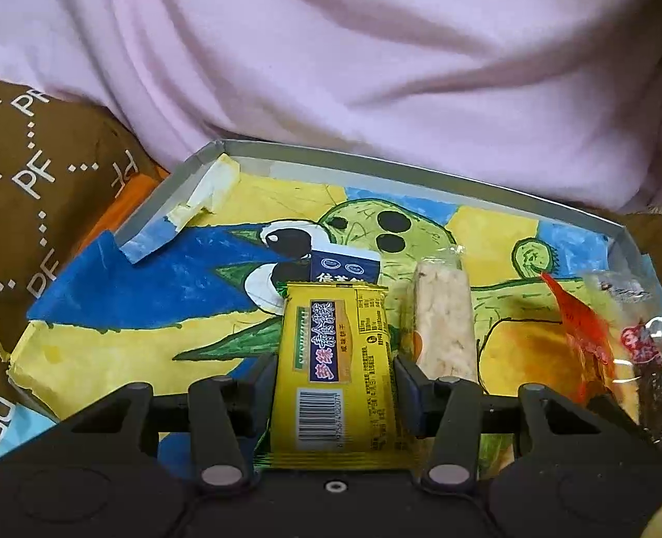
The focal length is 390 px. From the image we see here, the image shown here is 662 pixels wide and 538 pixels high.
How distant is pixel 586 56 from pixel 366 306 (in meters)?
0.329

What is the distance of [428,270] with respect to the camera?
0.200 m

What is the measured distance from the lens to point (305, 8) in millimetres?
268

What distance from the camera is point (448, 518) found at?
50 mm

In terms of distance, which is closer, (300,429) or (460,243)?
(300,429)

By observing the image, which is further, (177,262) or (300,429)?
(177,262)

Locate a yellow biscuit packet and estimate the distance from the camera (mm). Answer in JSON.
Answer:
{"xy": [332, 344], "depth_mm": 149}

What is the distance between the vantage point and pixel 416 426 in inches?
3.90

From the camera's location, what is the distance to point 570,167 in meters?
0.287

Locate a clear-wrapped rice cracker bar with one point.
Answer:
(443, 323)

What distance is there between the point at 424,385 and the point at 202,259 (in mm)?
190

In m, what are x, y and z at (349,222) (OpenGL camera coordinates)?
(0.014, 0.035, -0.284)

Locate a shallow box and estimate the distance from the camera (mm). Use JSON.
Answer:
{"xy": [413, 173], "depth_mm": 288}

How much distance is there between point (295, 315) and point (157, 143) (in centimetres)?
23.0

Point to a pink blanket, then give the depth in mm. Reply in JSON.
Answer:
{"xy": [332, 42], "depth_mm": 276}

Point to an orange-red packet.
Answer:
(583, 338)

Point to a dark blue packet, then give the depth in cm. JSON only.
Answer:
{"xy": [345, 268], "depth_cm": 24.0}

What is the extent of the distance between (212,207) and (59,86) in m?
0.210

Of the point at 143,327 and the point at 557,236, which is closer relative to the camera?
the point at 143,327

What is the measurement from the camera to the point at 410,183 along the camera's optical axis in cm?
29.3

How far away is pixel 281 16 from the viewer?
0.269 meters

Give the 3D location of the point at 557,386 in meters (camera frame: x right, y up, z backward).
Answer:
(0.129, -0.067, -0.188)

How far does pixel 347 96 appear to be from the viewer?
28.5cm
